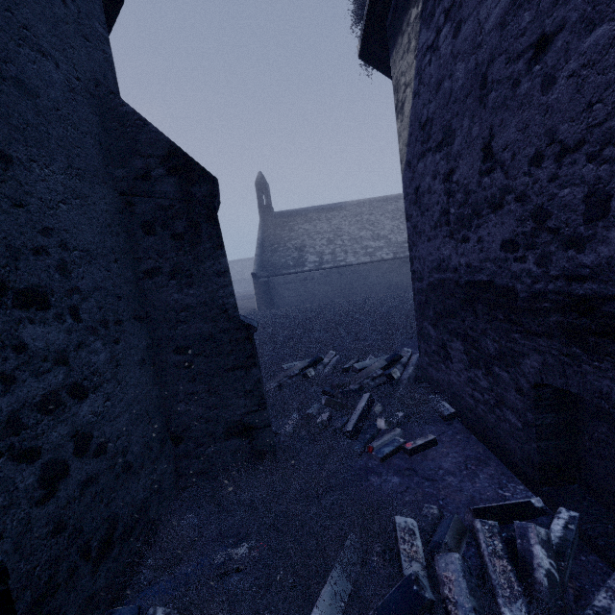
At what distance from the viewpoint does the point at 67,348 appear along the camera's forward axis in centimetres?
249

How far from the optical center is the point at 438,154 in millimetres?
4480

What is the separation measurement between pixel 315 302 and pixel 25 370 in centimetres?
2393

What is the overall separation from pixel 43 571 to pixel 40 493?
1.64 ft

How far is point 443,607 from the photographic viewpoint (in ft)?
7.03

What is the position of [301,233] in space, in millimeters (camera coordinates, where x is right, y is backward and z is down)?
(-579, -28500, -6813)

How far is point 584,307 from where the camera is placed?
2.44 metres

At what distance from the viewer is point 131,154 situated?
11.2 feet

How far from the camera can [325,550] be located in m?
2.62

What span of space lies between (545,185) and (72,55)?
4.56 metres

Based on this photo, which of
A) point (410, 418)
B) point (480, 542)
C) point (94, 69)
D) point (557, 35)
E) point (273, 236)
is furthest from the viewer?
point (273, 236)

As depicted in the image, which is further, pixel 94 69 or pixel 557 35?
pixel 94 69

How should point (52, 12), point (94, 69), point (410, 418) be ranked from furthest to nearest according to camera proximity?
point (410, 418) → point (94, 69) → point (52, 12)

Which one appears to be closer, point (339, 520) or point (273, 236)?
point (339, 520)

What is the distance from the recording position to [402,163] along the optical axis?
6.17 metres

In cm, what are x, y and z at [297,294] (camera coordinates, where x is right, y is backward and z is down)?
(-85, -2586, -109)

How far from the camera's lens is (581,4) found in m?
2.07

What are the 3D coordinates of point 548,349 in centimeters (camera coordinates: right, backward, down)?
(227, -290, 39)

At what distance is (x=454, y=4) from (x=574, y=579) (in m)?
5.90

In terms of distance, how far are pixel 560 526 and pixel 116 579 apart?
4018mm

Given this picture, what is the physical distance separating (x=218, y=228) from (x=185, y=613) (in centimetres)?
355

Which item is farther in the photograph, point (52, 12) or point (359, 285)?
point (359, 285)

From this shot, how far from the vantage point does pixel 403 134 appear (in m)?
5.88
